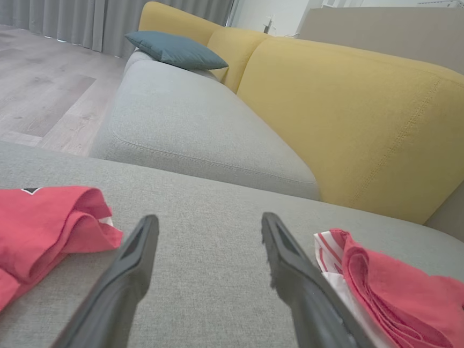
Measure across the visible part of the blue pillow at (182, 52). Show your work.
True span ≈ 66.1 cm
Endpoints: (125, 35), (227, 65)
Span in the image = √((227 − 125)² + (65 − 35)²) = 106 px
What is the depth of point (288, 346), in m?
0.195
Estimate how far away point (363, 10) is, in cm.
111.0
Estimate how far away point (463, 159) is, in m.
0.608
